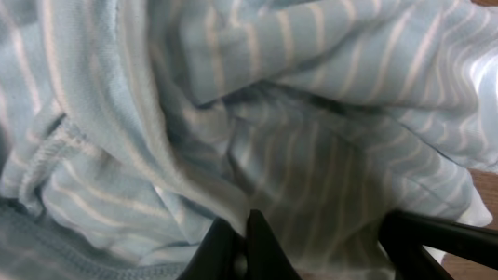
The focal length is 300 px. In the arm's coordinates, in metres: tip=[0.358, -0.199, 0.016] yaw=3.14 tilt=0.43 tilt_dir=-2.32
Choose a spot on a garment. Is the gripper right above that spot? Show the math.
Garment: pixel (192, 86)
Where the gripper would land: (232, 210)
Gap right in the image: about -0.013 m
Gap up in the image: about 0.043 m
Image right, in the arm's axes = (cos(yaw), sin(yaw)) = (cos(3.14), sin(3.14)) = (-1.000, 0.002)
Image up, in the arm's axes = (-sin(yaw), cos(yaw)) = (-0.002, -1.000)
Move = gap right * image right + gap up * image up = -0.013 * (-1.000, 0.002) + 0.043 * (-0.002, -1.000) = (0.013, -0.043) m
Target = tip + move = (0.358, -0.199) + (0.013, -0.043) = (0.371, -0.242) m
Length of the move = sqrt(0.013^2 + (-0.043)^2) = 0.045 m
Lined up (within 0.02 m)? 0.045 >= 0.02, so no
